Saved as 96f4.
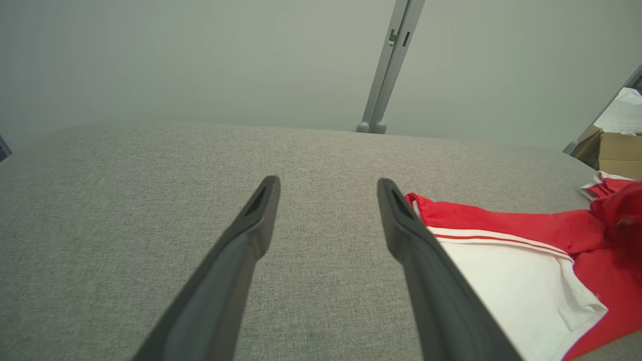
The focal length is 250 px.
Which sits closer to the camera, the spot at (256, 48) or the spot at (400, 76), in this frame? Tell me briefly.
Should be the spot at (256, 48).
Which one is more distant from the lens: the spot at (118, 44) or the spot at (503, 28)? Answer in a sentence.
The farther one is the spot at (503, 28).
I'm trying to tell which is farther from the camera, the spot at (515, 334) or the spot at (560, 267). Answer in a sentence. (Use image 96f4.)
That would be the spot at (560, 267).
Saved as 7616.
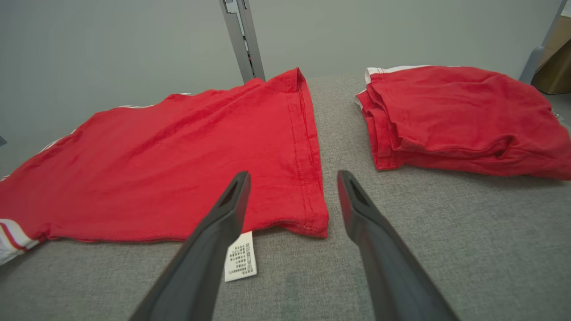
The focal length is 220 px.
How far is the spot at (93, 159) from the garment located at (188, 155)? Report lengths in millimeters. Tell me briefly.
Roughly 132mm in a straight line.
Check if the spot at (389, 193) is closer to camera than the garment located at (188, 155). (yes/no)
yes
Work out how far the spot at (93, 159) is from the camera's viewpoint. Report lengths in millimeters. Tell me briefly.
267mm from the camera.
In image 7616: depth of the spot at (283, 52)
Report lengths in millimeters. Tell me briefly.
590mm or so.
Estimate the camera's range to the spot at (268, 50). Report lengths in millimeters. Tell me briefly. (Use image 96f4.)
About 494mm from the camera.
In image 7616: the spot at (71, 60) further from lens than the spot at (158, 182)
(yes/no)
yes
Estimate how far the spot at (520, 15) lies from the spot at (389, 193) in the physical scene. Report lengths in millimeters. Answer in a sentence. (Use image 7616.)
I'd say 688mm.
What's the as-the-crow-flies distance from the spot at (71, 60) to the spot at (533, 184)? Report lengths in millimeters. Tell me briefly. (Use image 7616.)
About 990mm, straight-line.
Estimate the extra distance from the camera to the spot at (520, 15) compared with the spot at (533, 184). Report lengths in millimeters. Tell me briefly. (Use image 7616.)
About 325mm further away.
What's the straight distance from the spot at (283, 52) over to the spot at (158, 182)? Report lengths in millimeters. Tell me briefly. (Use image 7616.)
approx 496mm
